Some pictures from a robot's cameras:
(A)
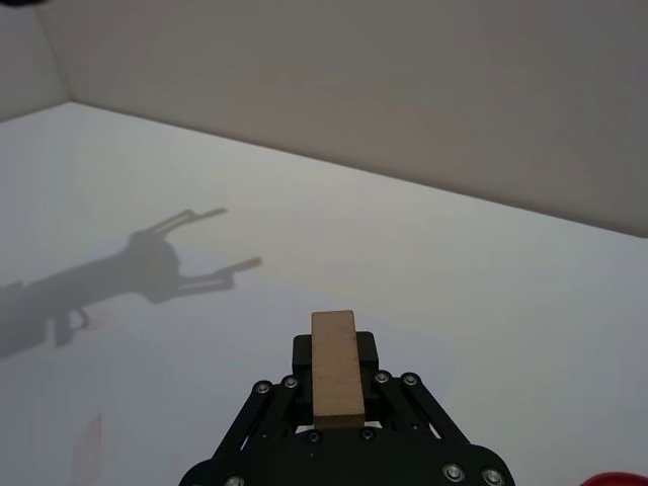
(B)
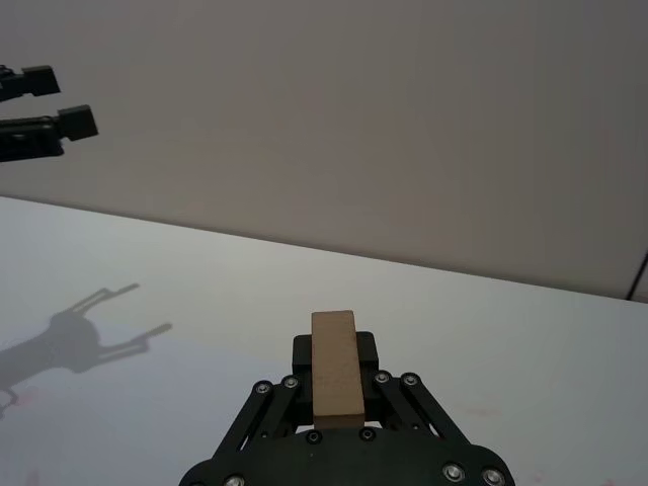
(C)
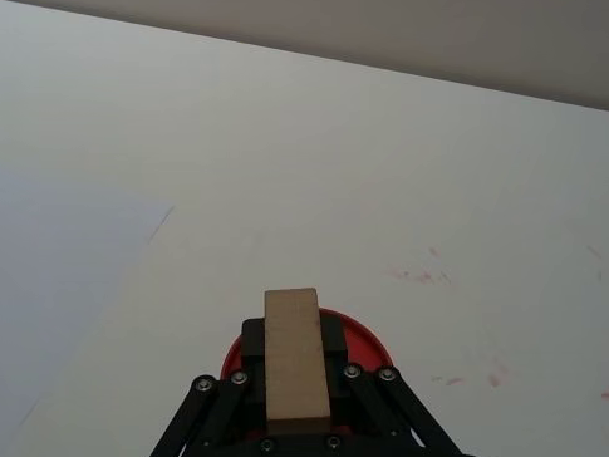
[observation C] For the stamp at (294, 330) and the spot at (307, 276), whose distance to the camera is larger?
the spot at (307, 276)
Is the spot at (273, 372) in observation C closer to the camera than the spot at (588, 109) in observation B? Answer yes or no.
yes
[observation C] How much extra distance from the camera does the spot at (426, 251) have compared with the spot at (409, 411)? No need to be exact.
about 11cm
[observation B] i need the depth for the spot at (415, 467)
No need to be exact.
about 10cm
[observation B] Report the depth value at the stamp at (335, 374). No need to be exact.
about 14cm
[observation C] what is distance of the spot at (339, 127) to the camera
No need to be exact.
about 31cm
